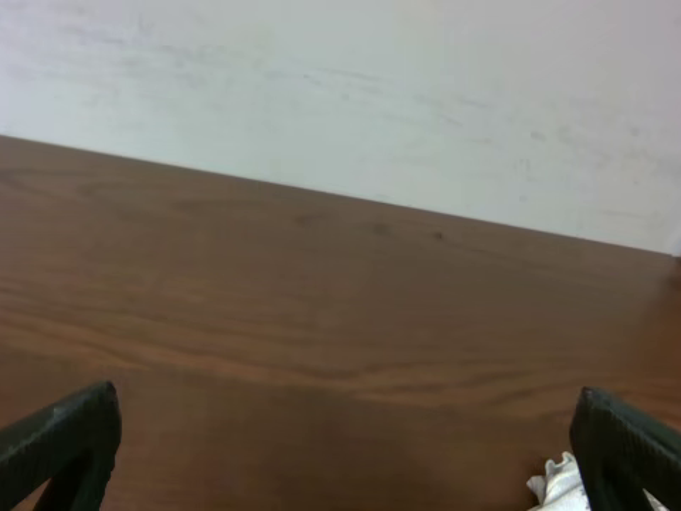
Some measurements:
Q1. Estimate the distance that separates the pale wall at (349, 98) and point (451, 222). (in inches)
A1. 8.2

Q2. Estimate the distance that separates point (283, 432) and point (416, 237). (in inches)
A2. 12.7

Q3. Estimate the distance that separates point (345, 371) and point (426, 166). (in inches)
A3. 13.4

Q4. Estimate the distance that separates point (301, 169) and point (100, 294). (in inches)
A4. 12.2

Q5. Give me the range from the camera to the pale wall at (349, 98). (in inches)
A5. 21.8

Q6. Estimate depth: point (451, 222). (in inches)
A6. 24.2

Q7. Between point (100, 294) and point (283, 432), what's closest to the camera?
A7. point (283, 432)

